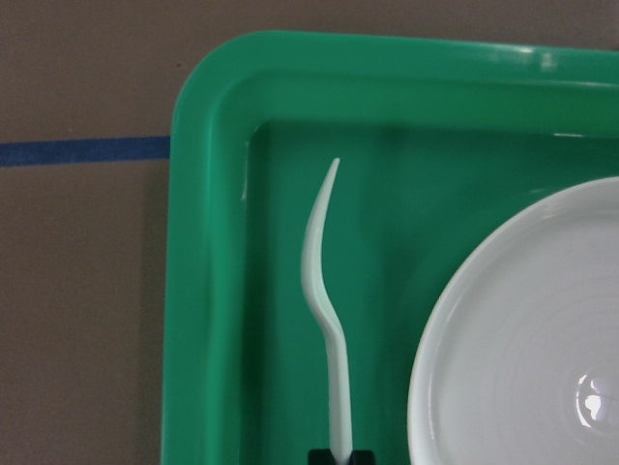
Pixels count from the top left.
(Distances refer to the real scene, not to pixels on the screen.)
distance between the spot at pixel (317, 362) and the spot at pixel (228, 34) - 0.142 metres
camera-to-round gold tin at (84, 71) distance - not in view
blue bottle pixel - not in view
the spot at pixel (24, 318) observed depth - 0.191 metres
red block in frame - N
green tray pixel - (203, 291)
